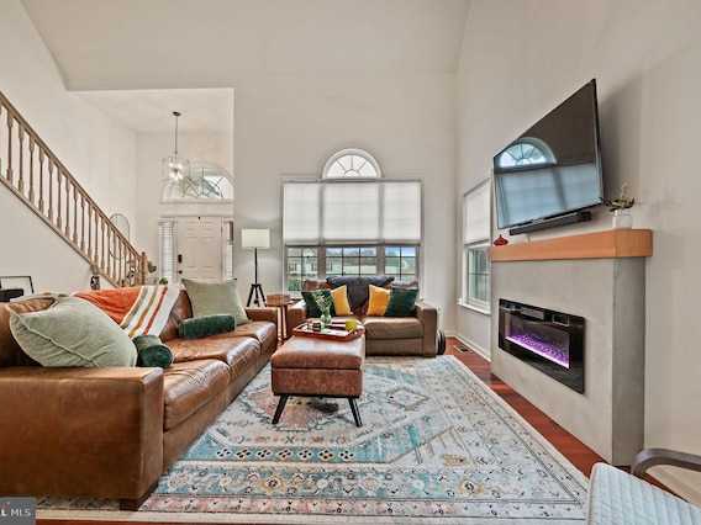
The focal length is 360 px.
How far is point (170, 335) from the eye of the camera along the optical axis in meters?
2.97

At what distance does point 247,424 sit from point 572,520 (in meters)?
1.79

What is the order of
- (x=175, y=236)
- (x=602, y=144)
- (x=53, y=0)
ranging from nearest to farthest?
1. (x=602, y=144)
2. (x=53, y=0)
3. (x=175, y=236)

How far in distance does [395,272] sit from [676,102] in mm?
3796

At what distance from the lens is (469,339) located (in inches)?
181

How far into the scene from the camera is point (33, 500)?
1.47m

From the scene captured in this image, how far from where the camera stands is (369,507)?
5.10 feet

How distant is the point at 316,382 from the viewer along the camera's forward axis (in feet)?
7.42

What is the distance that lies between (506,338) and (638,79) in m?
2.04

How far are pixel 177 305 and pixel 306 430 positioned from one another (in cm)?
176

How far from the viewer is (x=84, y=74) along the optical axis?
209 inches

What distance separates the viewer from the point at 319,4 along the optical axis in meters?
4.71

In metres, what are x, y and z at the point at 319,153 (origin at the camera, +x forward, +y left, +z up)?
(5.26, 0.47, 1.61)

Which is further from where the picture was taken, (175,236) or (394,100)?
(175,236)

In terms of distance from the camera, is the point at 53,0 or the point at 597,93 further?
the point at 53,0

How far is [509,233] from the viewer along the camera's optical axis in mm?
3424

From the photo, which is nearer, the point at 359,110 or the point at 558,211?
the point at 558,211

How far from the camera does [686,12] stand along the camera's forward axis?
65.3 inches

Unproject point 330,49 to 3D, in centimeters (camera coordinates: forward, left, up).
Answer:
(506, 29, 302)

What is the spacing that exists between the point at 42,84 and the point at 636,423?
748 cm

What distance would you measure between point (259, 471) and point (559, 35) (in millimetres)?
3524

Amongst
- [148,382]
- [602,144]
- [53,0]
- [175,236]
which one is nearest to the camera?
[148,382]

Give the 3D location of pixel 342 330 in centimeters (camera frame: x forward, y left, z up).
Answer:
(291, 7, -56)
